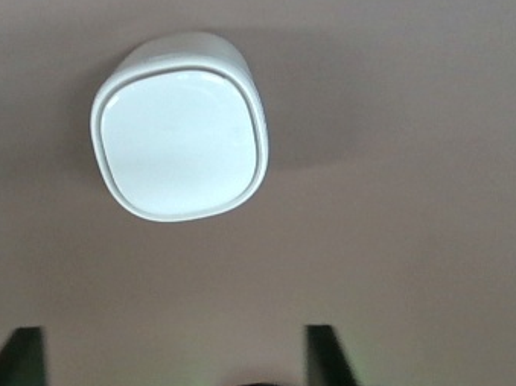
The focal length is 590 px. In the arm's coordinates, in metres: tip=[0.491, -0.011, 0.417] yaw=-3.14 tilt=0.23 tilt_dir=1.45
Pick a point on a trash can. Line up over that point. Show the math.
Trash can: pixel (180, 126)
Where the gripper would land: (215, 57)
Error right in the image ≈ -0.027 m
Error up in the image ≈ -0.050 m
Image right, in the arm's axes = (cos(yaw), sin(yaw)) = (cos(-3.14), sin(-3.14)) = (-1.000, -0.002)
Image up, in the arm's axes = (-sin(yaw), cos(yaw)) = (0.002, -1.000)
Move = error right · image right + error up · image up = -0.027 · (-1.000, -0.002) + (-0.050) · (0.002, -1.000) = (0.027, 0.050) m
New position = tip + move = (0.491, -0.011) + (0.027, 0.050) = (0.518, 0.039) m
Length of the move = √(0.027² + 0.050²) = 0.057 m
Lined up before moving (within 0.02 m)? 0.057 ≥ 0.02, so no
